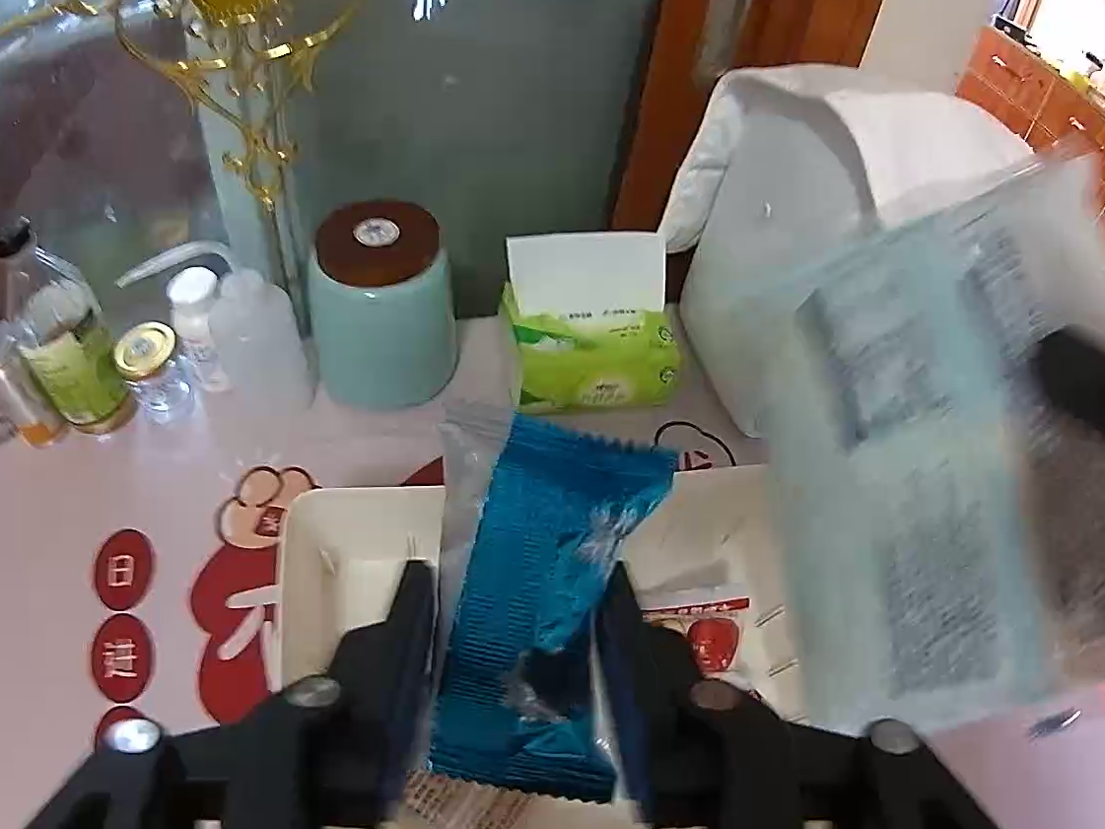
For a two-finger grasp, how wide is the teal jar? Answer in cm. 10
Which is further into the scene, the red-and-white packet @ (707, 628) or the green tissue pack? green tissue pack
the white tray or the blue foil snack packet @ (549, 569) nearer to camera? blue foil snack packet
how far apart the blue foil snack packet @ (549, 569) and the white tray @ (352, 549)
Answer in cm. 30
